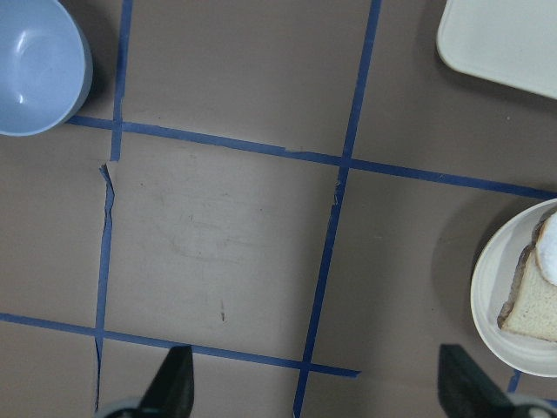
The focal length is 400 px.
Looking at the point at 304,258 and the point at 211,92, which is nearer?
the point at 211,92

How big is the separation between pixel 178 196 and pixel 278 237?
0.382 ft

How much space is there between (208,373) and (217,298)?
9.4 centimetres

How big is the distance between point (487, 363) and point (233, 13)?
0.47 metres

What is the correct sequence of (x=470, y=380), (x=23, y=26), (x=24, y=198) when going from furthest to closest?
(x=24, y=198)
(x=23, y=26)
(x=470, y=380)

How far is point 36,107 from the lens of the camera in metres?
0.41

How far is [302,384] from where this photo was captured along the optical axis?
1.549 ft

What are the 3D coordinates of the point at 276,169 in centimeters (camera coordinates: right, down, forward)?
(-0.5, -4.4, 42.6)

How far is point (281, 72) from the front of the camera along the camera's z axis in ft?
1.34

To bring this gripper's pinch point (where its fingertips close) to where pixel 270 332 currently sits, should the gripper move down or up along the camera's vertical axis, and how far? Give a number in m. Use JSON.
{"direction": "down", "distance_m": 0.081}

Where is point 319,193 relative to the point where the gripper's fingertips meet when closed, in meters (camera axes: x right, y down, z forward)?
(0.029, -0.075, 0.270)

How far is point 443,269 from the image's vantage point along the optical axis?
44.3cm

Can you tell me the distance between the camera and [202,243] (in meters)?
0.44

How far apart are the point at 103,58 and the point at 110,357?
0.33 metres

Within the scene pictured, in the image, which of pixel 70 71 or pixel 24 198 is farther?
pixel 24 198

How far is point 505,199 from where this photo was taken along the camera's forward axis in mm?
428

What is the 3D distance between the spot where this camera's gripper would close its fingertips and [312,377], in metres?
0.34

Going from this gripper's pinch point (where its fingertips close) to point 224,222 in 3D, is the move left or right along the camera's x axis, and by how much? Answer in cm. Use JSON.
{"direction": "left", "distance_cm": 7.3}

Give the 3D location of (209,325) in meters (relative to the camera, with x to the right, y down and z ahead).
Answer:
(-0.082, 0.131, 0.460)

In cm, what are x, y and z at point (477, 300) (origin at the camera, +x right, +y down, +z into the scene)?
(21.3, 9.7, 43.6)

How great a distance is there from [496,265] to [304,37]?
315mm

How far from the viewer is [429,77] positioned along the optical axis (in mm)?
406

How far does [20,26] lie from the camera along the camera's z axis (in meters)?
0.39

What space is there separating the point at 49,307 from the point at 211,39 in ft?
1.14

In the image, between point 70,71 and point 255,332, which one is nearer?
point 70,71

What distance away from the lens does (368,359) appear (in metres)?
0.47

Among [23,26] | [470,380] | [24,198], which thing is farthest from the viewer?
[24,198]
